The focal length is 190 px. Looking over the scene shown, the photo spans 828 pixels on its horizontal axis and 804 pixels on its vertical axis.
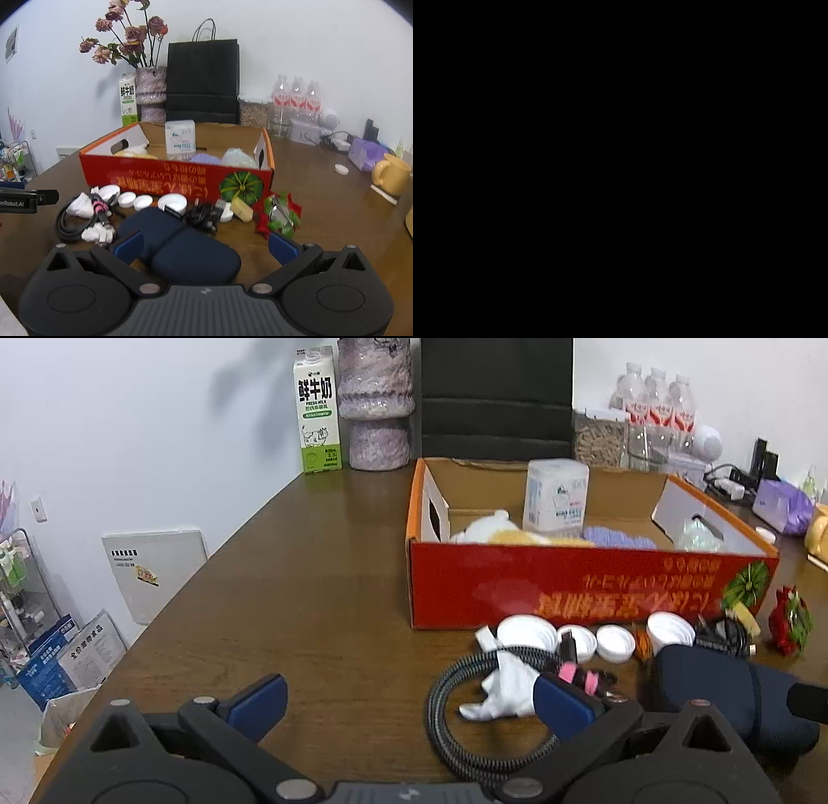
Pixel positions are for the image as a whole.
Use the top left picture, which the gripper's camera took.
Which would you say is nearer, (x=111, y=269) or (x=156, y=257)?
(x=111, y=269)

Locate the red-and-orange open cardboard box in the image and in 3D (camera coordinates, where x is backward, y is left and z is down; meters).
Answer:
(181, 178), at (-0.271, 0.037, -0.011)

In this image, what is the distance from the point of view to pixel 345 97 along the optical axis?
56.0 centimetres

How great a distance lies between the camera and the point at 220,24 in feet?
1.779

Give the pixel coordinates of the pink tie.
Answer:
(99, 206)

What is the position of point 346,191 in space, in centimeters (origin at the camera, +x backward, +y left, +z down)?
(-32.9, -29.6, 1.0)

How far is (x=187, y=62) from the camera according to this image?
566 mm

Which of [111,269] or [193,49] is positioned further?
[193,49]

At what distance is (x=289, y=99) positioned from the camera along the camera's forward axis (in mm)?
599

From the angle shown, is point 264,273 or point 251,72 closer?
point 264,273

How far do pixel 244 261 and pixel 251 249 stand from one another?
0.022 metres

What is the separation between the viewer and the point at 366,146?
403 millimetres

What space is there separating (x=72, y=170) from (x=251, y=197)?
434 mm

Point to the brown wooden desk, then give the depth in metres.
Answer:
(322, 206), 0.288 metres

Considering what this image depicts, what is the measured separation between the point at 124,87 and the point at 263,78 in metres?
0.556

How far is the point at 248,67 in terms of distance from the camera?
618 millimetres

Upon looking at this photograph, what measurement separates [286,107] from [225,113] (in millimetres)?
223

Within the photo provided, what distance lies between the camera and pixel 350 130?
2.027ft

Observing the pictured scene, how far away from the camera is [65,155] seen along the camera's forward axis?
108.3 cm

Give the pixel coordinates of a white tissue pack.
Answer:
(180, 139)

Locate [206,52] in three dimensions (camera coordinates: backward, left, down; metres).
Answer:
(-0.533, 0.002, -0.453)
